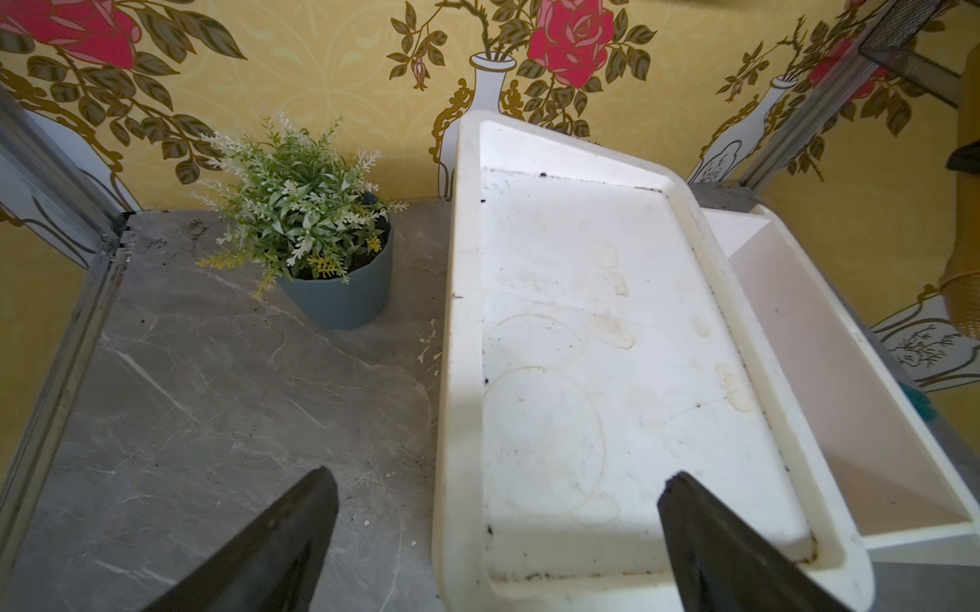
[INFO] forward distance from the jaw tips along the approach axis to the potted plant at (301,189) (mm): 239
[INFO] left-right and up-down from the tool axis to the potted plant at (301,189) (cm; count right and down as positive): [-16.4, -3.2]
